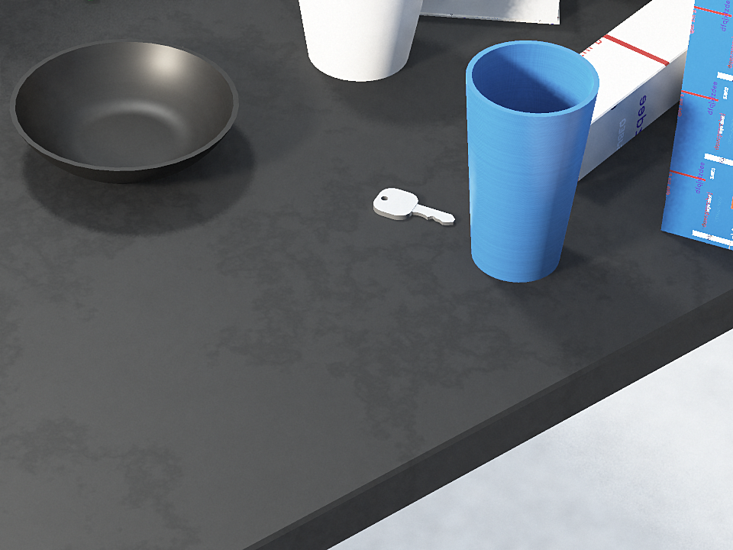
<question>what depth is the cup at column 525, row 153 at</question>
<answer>about 1.14 metres</answer>
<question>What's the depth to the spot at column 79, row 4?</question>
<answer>about 1.39 metres</answer>
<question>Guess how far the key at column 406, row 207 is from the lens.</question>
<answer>about 1.24 metres</answer>
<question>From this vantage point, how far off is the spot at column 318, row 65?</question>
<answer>about 1.34 metres</answer>
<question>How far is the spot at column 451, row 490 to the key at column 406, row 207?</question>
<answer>about 1.05 metres</answer>
